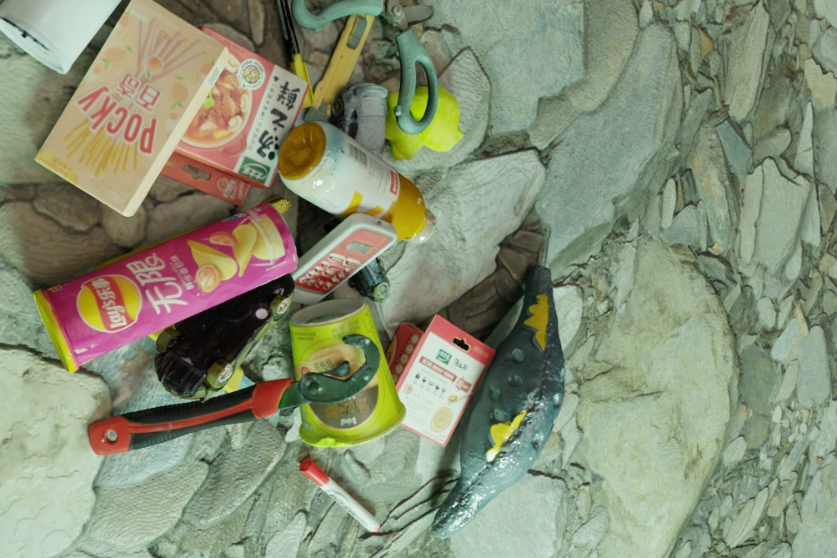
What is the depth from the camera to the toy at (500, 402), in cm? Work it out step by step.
Opposite edges: (550, 272), (434, 534)
True span parallel to the image plane ≈ 33.6 cm
Span in the image = √((550 − 434)² + (534 − 272)²) = 287 px
Focal length ≈ 760 px
Depth = focal length × true span / span in the image = 760 × 33.6 / 287 = 89.0 cm
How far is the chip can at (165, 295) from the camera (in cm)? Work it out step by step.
Opposite edges: (48, 333), (292, 235)
True span parallel to the image plane ≈ 22.2 cm
Span in the image = √((292 − 48)² + (333 − 235)²) = 263 px
Depth = focal length × true span / span in the image = 760 × 22.2 / 263 = 64.2 cm
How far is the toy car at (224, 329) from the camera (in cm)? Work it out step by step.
Opposite edges: (155, 364), (293, 294)
True span parallel to the image plane ≈ 14.0 cm
Span in the image = √((293 − 155)² + (364 − 294)²) = 155 px
Depth = focal length × true span / span in the image = 760 × 14.0 / 155 = 68.6 cm
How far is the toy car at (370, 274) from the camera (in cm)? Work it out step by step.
Opposite edges: (337, 218), (374, 302)
True span parallel to the image plane ≈ 9.3 cm
Span in the image = √((374 − 337)² + (302 − 218)²) = 92 px
Depth = focal length × true span / span in the image = 760 × 9.3 / 92 = 76.8 cm
